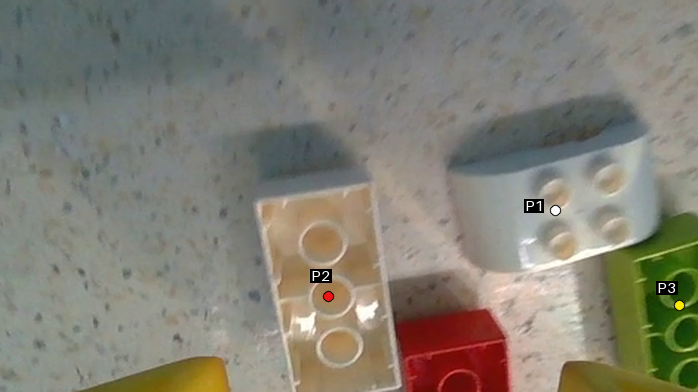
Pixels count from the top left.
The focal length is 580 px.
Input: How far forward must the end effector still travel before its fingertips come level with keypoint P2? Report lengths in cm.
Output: About 6.0 cm along the axis.
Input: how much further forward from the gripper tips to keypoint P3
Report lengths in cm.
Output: 7.2 cm along the approach axis.
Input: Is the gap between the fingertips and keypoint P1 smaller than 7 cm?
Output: no
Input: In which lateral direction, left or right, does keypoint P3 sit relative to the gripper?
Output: Right.
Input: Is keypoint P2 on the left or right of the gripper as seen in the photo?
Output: left
